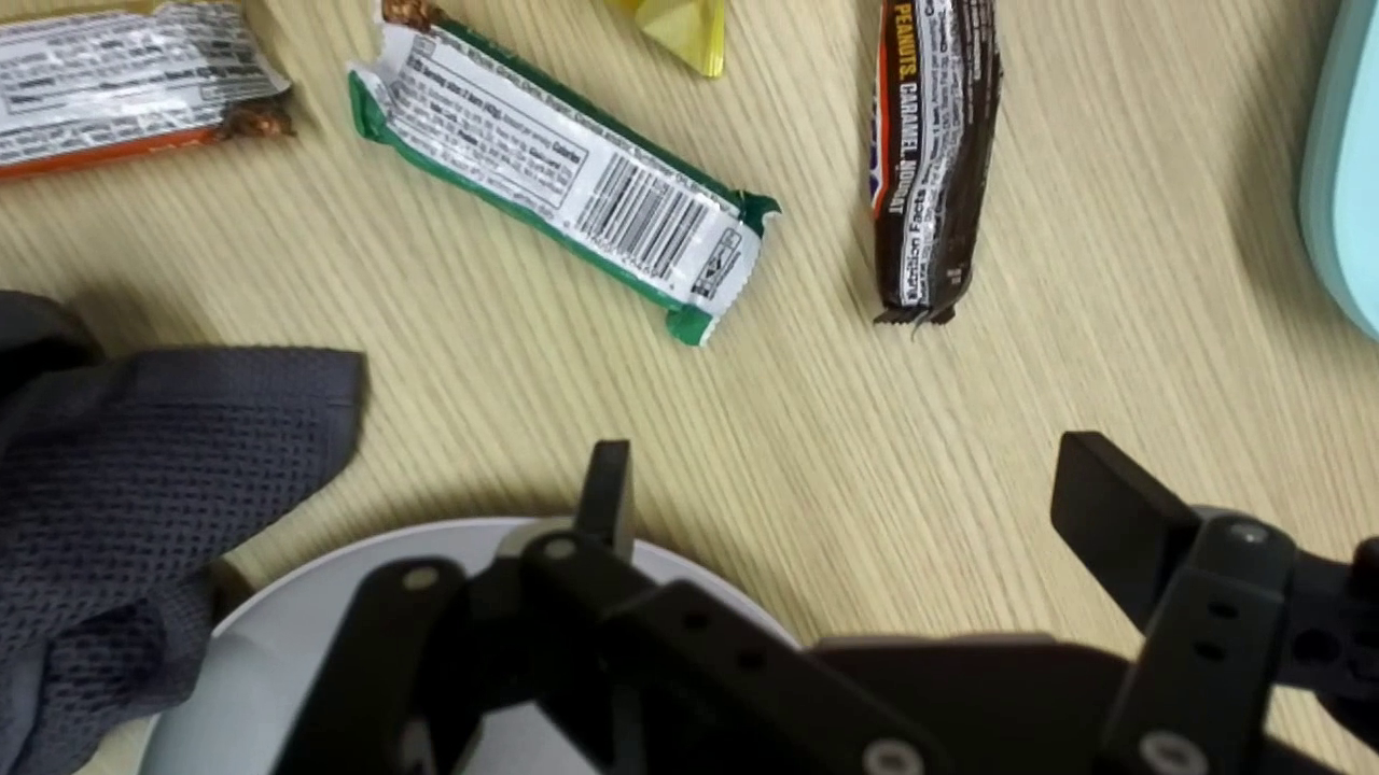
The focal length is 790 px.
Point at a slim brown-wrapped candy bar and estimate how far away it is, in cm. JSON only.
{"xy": [935, 161], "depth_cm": 22.7}
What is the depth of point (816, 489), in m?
0.274
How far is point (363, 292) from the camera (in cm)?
25.2
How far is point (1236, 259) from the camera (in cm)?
26.4
